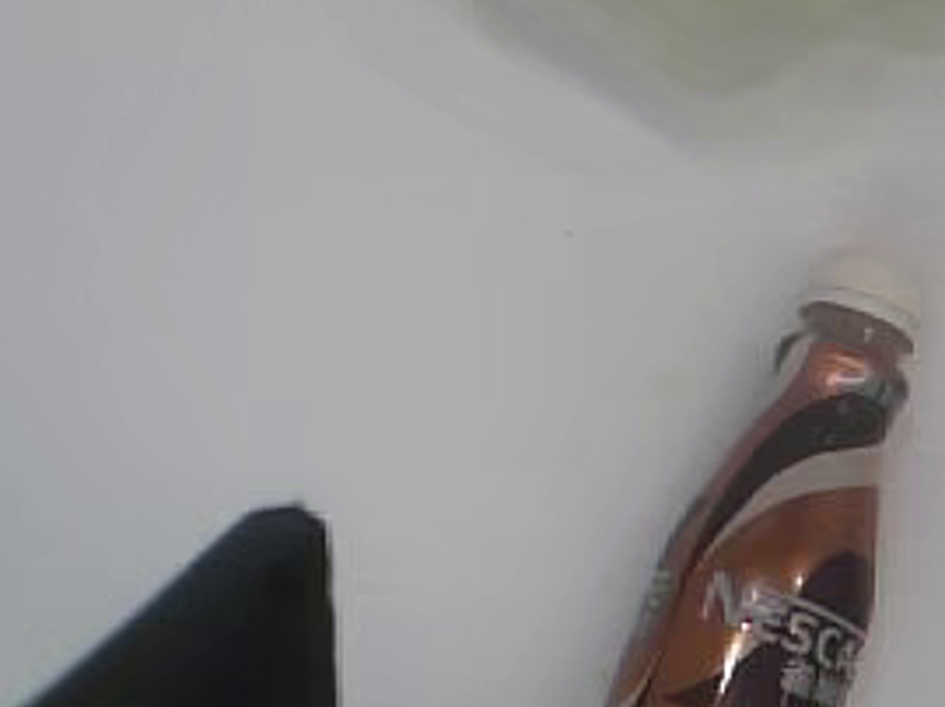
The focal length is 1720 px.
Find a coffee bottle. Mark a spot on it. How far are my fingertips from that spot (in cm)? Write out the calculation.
Where the fingertips would meet: at (734, 626), depth ≈ 12.0 cm
Coffee bottle: at (754, 621), depth ≈ 42.0 cm
Forward = object depth − fingertip depth = 42.0 − 12.0 = 30.0 cm
Right of the fingertips ≈ 1.1 cm
Down from the fingertips ≈ 7.8 cm
Straight-line distance = √(forward² + right² + down²) = √(30.0² + 1.1² + 7.8²) = 31.0 cm
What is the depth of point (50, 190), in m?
0.500
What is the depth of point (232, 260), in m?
0.497
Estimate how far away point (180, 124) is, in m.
0.508
